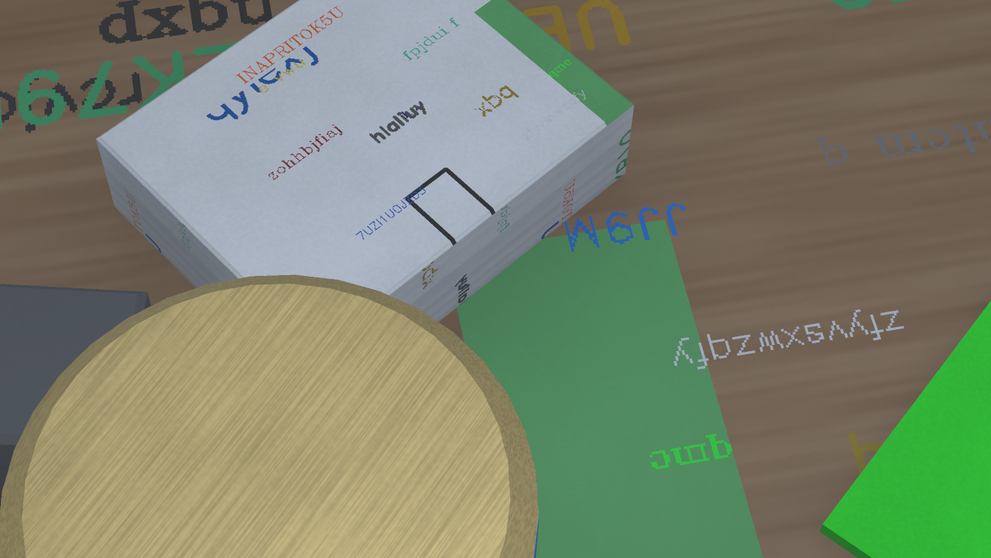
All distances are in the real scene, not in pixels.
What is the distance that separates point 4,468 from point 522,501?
0.445 ft

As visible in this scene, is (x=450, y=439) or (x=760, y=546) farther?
(x=760, y=546)

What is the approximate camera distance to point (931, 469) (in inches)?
14.87

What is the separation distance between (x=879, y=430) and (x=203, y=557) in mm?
180

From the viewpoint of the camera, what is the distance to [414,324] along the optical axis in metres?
0.270

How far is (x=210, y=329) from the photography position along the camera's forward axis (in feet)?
0.883

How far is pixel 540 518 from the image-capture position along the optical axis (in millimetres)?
374

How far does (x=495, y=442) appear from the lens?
260 millimetres

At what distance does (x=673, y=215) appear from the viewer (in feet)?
1.356

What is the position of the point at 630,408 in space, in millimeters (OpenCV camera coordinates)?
(28, 27, 388)

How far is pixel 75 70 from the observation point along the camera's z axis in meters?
0.431

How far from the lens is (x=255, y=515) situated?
25.4cm

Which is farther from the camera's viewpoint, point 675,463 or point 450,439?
point 675,463

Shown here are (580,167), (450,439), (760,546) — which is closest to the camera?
(450,439)

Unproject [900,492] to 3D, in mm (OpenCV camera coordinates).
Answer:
(81, 42, 375)

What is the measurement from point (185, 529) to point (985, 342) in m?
0.202

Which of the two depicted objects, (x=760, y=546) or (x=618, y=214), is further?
(x=618, y=214)

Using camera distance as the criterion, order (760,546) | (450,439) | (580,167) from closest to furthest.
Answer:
(450,439), (760,546), (580,167)

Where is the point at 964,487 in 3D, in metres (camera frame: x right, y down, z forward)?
(0.093, 0.041, 0.376)

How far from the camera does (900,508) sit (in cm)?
37.3

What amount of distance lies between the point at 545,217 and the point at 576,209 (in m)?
0.012

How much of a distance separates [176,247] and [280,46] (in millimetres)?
49

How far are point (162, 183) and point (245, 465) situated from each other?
0.137m
